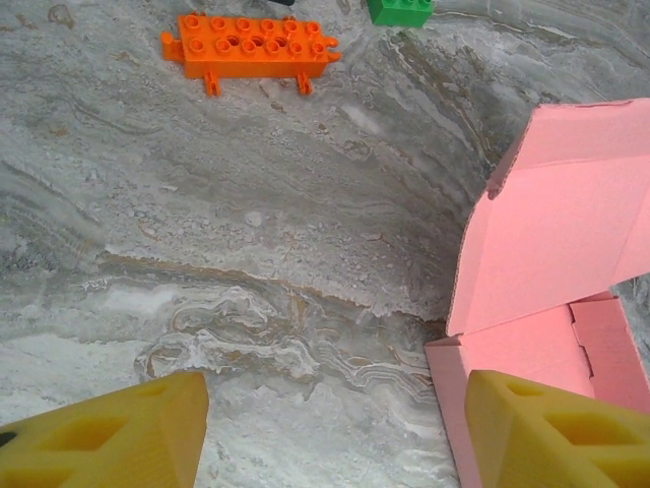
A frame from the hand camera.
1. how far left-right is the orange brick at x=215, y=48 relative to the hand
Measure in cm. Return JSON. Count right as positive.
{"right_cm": -7.5}
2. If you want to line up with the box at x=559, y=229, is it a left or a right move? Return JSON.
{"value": "right"}
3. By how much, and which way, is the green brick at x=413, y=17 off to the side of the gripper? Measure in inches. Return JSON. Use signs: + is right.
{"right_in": 2.5}
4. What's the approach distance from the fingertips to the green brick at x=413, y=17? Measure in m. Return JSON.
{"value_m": 0.306}
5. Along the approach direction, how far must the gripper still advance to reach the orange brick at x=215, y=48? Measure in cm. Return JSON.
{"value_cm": 20.6}
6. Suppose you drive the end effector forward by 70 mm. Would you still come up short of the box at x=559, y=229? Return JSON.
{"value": true}
